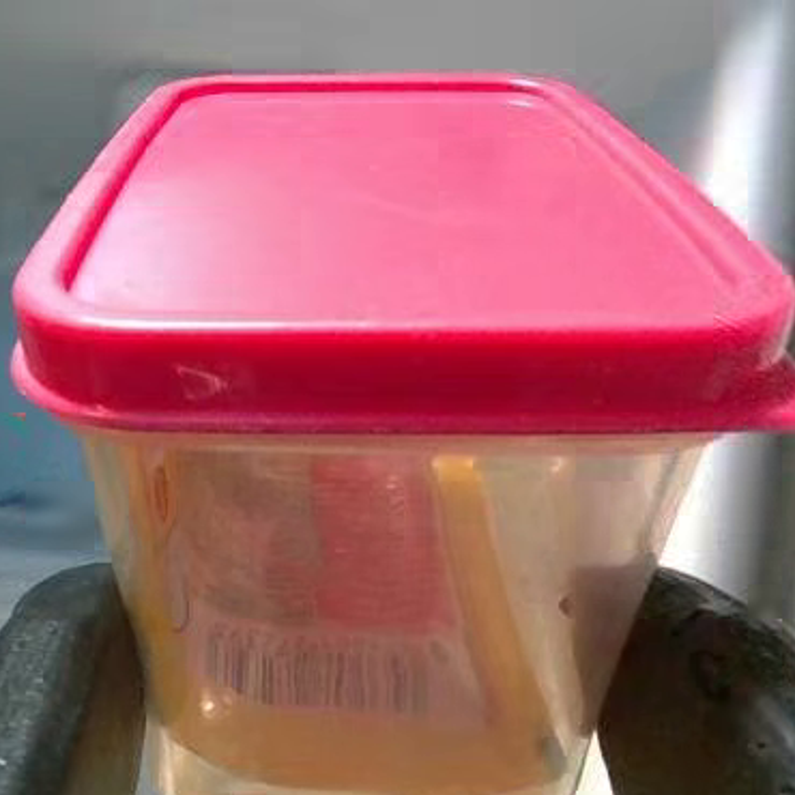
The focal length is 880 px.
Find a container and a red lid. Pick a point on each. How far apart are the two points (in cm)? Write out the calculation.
Container: at (394, 349), depth ≈ 6.1 cm
Red lid: at (293, 252), depth ≈ 7.5 cm
Gap across the image ≈ 1.3 cm
Depth gap = 7.5 − 6.1 = 1.4 cm
Total distance = √(gap across the image² + depth gap²) = √(1.3² + 1.4²) = 1.9 cm
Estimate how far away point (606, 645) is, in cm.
8.3
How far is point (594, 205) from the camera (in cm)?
8.6
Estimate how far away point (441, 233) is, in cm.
8.0
